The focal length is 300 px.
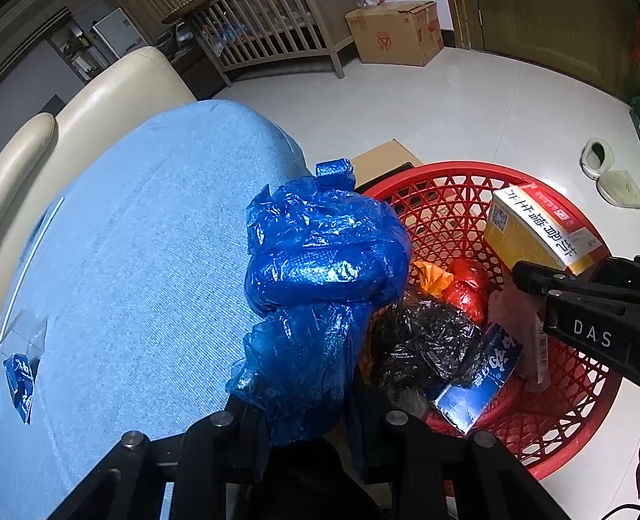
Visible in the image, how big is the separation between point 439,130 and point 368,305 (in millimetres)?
1220

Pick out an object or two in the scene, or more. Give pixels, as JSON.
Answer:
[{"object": "orange wrapper", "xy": [432, 275]}, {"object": "small blue wrapper", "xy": [19, 386]}, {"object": "black bag", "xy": [425, 342]}, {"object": "clear plastic scrap", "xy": [24, 333]}, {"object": "blue packet", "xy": [478, 381]}, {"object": "red wrapper", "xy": [466, 289]}]

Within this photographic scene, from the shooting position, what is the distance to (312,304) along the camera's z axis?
0.088m

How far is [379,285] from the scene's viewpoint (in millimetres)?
89

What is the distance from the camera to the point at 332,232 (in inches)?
3.80

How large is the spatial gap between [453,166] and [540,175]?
36.66 inches

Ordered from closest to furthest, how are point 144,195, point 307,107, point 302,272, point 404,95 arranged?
point 302,272
point 144,195
point 404,95
point 307,107

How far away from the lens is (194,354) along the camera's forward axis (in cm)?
11.1

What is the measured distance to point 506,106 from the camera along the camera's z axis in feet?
3.421

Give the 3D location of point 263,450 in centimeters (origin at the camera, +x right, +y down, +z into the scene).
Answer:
(-1.5, 5.3, 6.9)

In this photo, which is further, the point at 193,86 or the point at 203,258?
the point at 193,86

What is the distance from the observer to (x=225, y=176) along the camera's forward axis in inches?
6.94

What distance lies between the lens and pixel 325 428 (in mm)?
86

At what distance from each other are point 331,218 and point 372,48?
6.359 ft

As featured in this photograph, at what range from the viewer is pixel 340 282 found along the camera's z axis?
87 millimetres

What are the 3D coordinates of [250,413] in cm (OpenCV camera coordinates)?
(-2.0, 4.4, 7.5)

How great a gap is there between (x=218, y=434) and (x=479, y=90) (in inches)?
65.05

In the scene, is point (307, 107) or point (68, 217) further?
point (307, 107)
